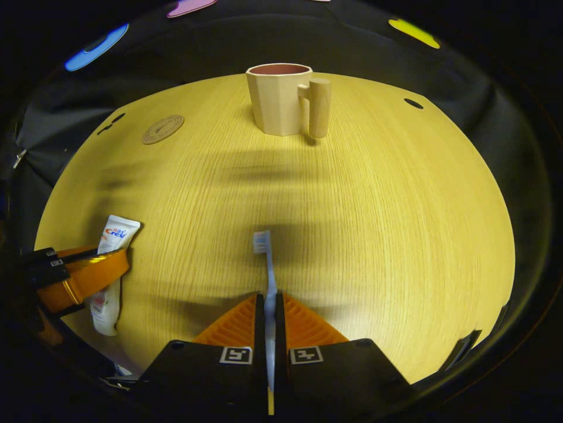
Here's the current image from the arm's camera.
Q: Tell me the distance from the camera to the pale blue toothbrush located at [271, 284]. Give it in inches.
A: The pale blue toothbrush located at [271, 284] has a depth from the camera of 5.3 inches.
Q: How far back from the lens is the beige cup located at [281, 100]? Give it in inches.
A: In camera coordinates, the beige cup located at [281, 100] has a depth of 6.7 inches.
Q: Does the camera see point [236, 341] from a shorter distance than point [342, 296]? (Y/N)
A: Y.
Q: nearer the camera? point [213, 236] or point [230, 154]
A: Comparing point [213, 236] with point [230, 154], the nearer to the camera is point [213, 236].
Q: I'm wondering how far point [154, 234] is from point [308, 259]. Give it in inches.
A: The distance of point [308, 259] from point [154, 234] is about 6.1 inches.
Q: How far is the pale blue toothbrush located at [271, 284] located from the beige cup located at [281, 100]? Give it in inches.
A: A straight line from the pale blue toothbrush located at [271, 284] to the beige cup located at [281, 100] would be 8.0 inches long.
